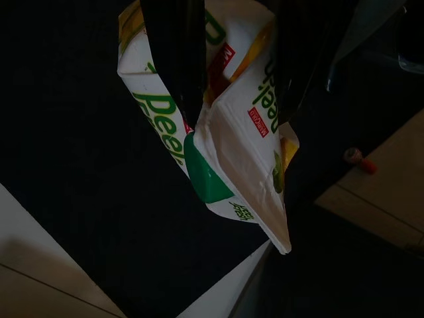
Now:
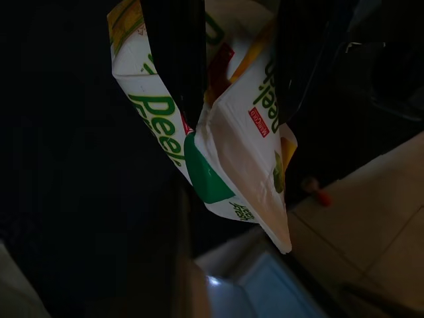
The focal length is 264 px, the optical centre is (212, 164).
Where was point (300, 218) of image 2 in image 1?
[349, 190]
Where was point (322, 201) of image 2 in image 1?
[368, 169]
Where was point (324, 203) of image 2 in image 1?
[370, 170]
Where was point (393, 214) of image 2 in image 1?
out of view
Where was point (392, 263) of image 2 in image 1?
out of view
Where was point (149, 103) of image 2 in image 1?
on the gripper
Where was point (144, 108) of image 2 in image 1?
on the gripper
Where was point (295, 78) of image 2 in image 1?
on the gripper
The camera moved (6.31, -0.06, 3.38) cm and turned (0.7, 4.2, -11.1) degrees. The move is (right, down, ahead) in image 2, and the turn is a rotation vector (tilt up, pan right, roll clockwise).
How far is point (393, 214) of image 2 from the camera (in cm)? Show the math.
Match in image 1: out of view, so can't triangulate
Depth by eye ~ 77.5 cm
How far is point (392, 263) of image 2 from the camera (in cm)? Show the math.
Match in image 1: out of view, so can't triangulate
Depth by eye ~ 79.1 cm
